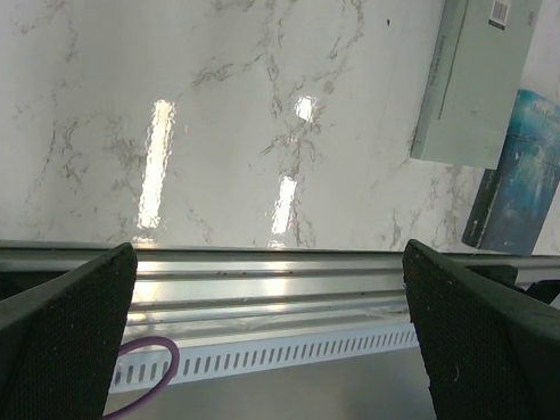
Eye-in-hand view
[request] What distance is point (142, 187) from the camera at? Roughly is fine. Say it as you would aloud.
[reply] Fourteen inches.
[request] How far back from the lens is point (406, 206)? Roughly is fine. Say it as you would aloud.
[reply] Twenty-one inches.
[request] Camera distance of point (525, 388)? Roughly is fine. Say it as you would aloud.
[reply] Three inches.
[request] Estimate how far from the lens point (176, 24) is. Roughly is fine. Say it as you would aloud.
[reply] Fourteen inches.
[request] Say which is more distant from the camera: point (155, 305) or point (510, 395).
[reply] Point (155, 305).
